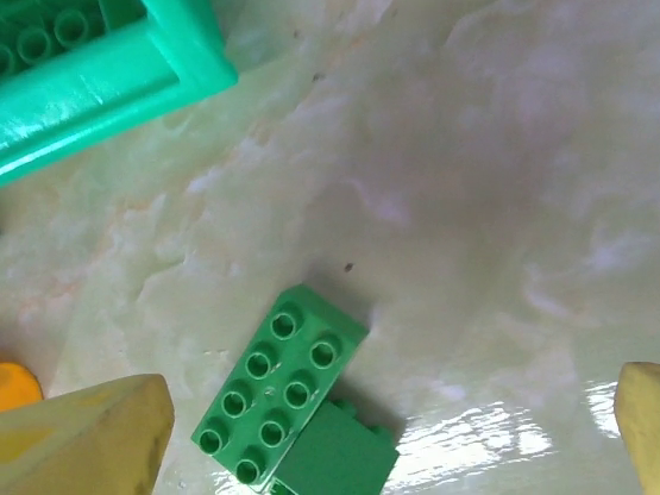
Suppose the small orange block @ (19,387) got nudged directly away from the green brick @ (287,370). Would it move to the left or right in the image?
left
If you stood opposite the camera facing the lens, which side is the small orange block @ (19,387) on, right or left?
right
